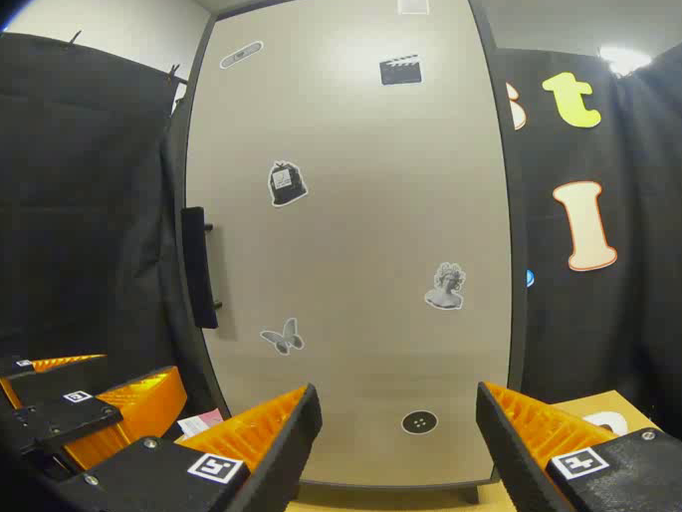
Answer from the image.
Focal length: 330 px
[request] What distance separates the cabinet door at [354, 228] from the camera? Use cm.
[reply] The cabinet door at [354, 228] sits about 32.7 cm away.
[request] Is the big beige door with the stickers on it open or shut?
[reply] It looks shut.
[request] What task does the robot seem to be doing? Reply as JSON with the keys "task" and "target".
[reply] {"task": "reaching toward a cabinet, probably to open its door", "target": "cabinet door with a black handle"}
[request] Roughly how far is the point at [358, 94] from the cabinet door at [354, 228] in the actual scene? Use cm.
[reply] My estimate is 17.1 cm.
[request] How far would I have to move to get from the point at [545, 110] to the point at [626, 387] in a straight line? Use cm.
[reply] They're about 105.4 cm apart.
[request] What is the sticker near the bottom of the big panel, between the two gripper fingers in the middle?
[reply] It is a sticker of a dark round button.
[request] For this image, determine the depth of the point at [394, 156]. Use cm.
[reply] 30.8 cm from the camera.
